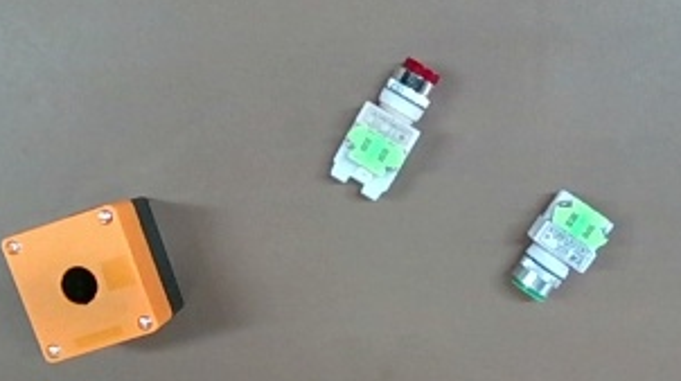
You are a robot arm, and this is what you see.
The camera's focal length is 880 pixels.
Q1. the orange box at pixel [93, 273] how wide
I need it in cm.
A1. 8.7 cm

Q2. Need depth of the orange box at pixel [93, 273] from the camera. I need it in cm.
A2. 49.1 cm

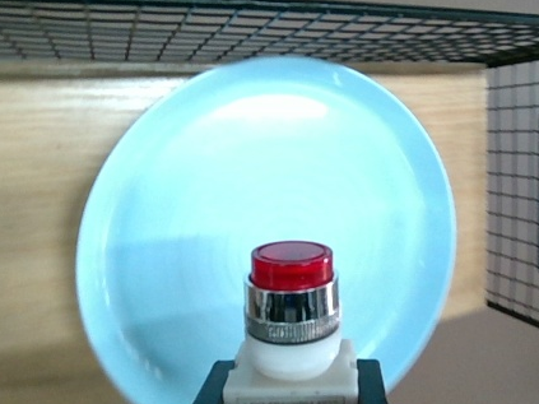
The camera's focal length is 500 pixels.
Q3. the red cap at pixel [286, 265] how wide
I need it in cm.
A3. 2.2 cm

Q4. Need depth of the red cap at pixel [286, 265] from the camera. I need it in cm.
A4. 13.4 cm

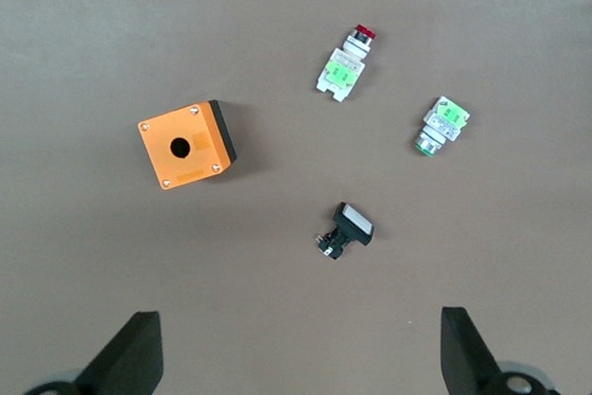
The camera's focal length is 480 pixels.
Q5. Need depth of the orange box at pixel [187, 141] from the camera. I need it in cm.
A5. 49.1 cm

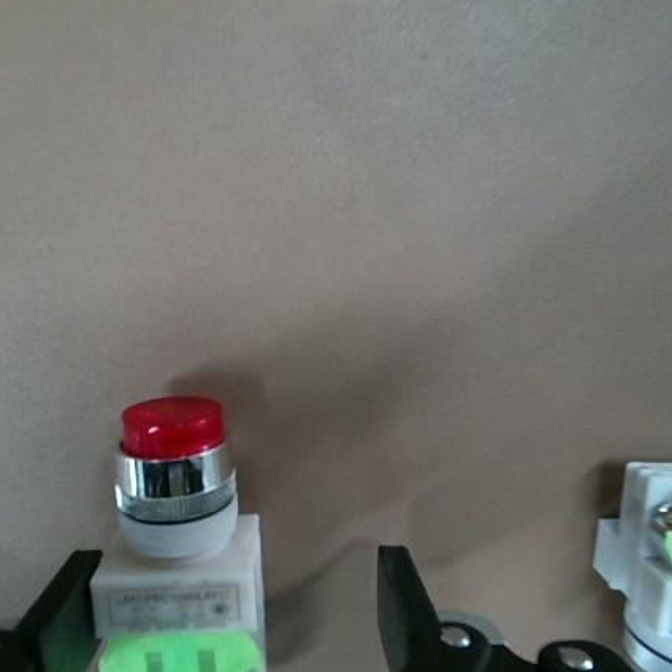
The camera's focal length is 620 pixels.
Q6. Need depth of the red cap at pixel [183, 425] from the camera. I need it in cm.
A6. 13.6 cm

